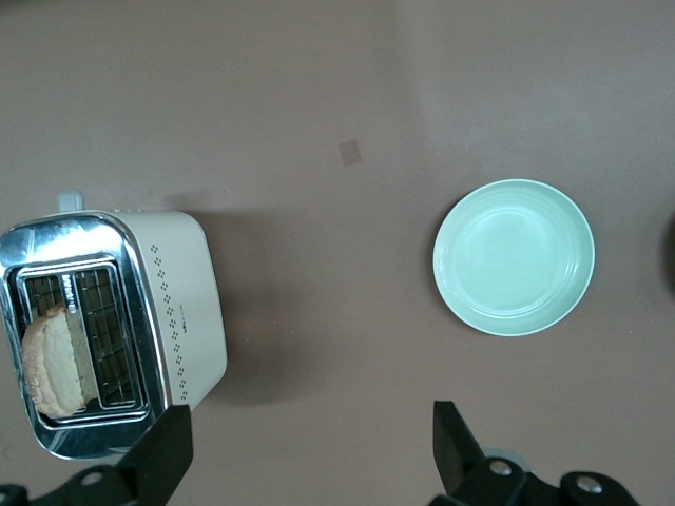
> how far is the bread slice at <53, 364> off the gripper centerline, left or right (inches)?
9.9 inches left
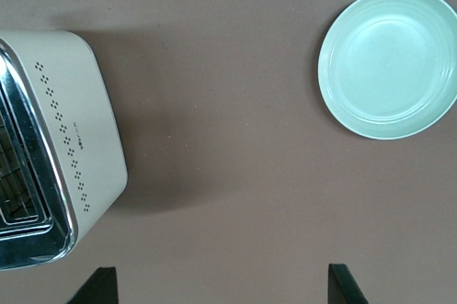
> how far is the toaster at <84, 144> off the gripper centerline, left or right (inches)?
7.0 inches left
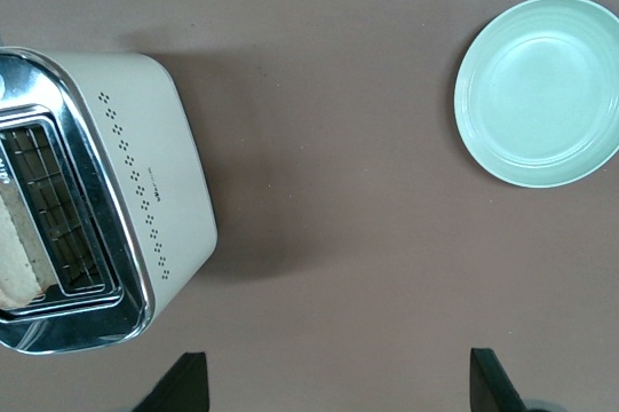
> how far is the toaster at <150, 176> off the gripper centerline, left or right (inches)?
7.2 inches left
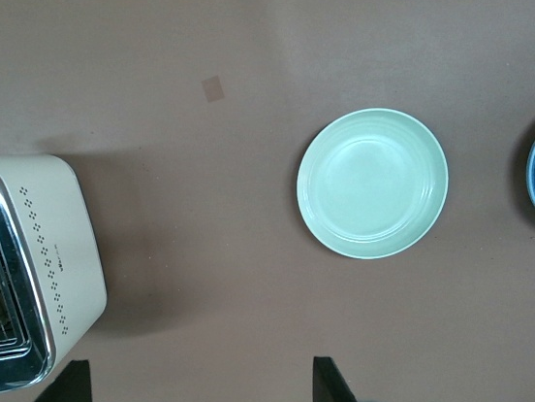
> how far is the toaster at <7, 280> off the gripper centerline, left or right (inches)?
8.2 inches left
